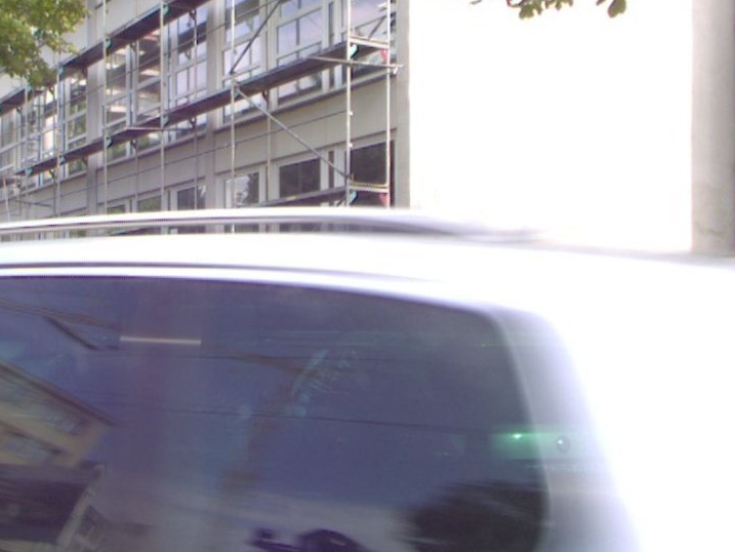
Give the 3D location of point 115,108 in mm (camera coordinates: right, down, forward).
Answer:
(-6074, -3845, 23524)

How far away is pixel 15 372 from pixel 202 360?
1.30 feet

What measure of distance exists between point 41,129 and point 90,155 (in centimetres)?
281

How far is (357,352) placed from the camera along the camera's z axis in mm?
1443

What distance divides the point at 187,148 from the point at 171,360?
62.0 feet

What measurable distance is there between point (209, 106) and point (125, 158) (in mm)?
4606

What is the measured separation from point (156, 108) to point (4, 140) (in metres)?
10.3

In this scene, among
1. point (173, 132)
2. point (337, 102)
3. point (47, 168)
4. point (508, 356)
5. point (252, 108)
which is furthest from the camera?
point (47, 168)

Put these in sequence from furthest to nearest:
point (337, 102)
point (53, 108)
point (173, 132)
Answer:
point (53, 108) > point (173, 132) > point (337, 102)

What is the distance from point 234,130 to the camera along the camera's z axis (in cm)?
1862

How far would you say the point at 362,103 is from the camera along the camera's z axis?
51.5ft

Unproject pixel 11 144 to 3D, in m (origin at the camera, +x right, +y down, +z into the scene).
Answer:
(-10.79, -3.86, 29.31)

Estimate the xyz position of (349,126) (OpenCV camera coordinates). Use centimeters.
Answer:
(-36, -223, 1591)

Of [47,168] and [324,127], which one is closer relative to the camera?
[324,127]

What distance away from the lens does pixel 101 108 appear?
2333 cm

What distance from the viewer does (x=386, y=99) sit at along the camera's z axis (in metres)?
15.3

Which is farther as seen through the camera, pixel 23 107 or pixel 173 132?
pixel 23 107

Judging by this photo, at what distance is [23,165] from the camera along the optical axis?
27.0 meters

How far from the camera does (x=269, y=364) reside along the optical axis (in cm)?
156

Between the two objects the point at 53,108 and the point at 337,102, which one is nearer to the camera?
the point at 337,102

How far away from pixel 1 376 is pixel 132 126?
21.2 m

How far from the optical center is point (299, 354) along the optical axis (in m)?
1.51

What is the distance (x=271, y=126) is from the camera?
56.8 feet
